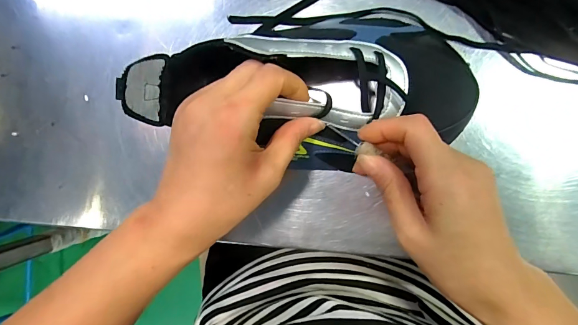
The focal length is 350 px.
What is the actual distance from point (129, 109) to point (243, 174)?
0.10m

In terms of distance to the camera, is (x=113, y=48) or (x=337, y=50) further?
(x=113, y=48)

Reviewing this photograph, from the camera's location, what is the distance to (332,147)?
275 mm

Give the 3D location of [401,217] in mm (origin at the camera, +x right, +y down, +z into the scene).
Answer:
(69, 34, 216)

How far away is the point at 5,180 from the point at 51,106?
0.10 m

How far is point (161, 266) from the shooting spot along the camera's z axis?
22.0 centimetres

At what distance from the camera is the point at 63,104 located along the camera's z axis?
0.35m

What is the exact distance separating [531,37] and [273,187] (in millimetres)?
226

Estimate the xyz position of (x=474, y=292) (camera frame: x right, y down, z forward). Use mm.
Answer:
(105, 73, 198)

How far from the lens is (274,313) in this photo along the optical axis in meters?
0.28

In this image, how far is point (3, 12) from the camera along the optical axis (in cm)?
36.1

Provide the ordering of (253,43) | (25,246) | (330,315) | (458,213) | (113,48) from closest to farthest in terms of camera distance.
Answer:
(458,213) < (253,43) < (330,315) < (113,48) < (25,246)

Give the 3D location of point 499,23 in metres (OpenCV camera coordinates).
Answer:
(0.161, -0.106, 0.268)

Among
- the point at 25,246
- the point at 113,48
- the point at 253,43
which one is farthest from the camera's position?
the point at 25,246

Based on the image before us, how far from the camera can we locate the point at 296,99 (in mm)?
241

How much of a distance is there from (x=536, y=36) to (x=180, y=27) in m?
0.30

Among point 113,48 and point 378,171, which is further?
point 113,48

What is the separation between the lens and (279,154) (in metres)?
0.23

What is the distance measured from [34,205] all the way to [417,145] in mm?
377

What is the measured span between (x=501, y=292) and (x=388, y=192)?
82 millimetres

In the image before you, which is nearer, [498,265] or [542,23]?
[498,265]

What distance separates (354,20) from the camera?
297 millimetres

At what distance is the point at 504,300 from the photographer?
0.651 ft
